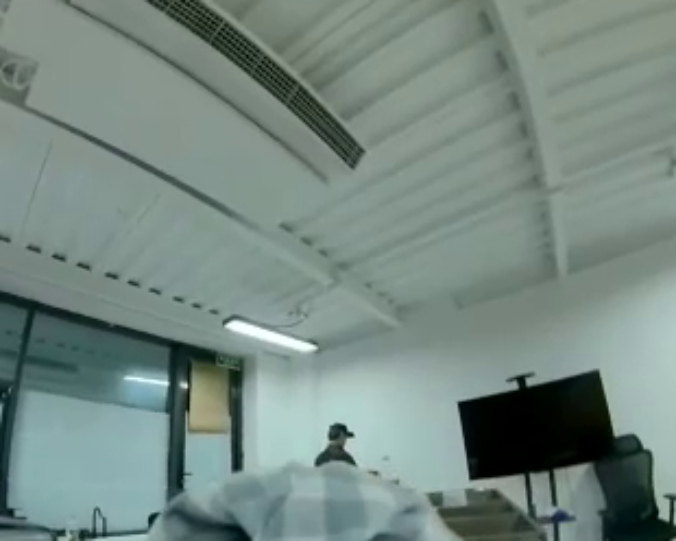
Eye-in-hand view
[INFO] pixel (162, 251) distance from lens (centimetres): 257.6
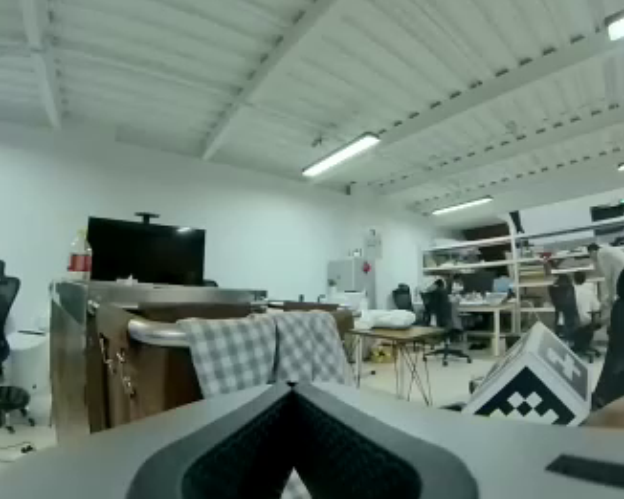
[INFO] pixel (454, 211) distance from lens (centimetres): 560.9
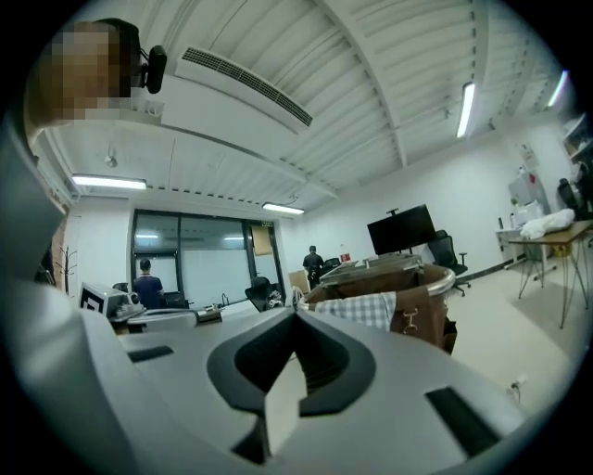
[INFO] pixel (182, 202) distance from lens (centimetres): 236.0
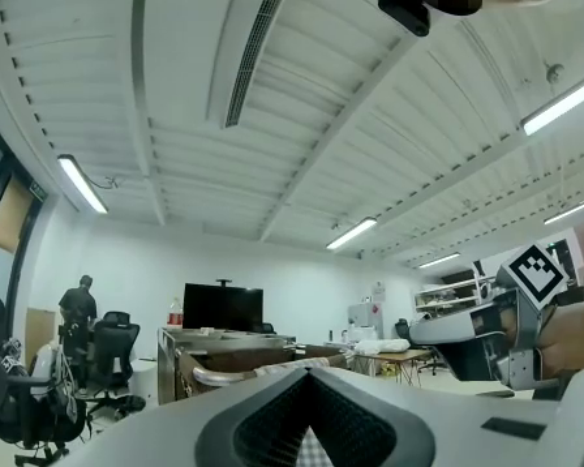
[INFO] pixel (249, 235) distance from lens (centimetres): 393.6
